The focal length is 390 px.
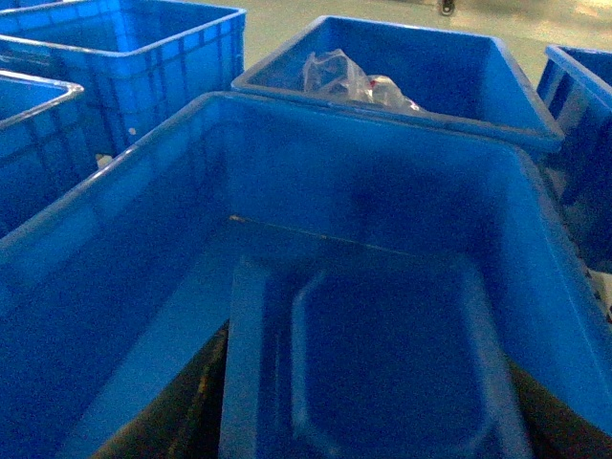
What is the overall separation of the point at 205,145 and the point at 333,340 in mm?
367

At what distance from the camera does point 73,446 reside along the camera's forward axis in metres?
0.272

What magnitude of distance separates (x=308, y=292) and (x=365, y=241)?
393 millimetres

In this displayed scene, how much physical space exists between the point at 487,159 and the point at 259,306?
0.363m

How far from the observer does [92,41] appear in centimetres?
79.3

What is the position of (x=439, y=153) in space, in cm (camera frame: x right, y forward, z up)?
(12.4, 38.2, 8.5)

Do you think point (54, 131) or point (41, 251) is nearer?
point (41, 251)

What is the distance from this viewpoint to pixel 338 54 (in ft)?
2.052

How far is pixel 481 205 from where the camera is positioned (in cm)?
38.4

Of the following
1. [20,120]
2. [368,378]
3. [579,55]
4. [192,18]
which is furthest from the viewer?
[192,18]

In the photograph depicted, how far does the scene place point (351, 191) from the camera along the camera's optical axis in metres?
0.428

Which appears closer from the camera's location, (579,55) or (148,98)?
(148,98)

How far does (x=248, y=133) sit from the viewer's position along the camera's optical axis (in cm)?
41.8

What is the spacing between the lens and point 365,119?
1.268 ft

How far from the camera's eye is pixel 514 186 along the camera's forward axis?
32.8 centimetres

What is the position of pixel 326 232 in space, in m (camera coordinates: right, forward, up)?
(0.015, 0.465, 0.007)

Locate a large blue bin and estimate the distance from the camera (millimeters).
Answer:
(363, 181), 418 millimeters

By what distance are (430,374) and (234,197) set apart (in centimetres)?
43.0
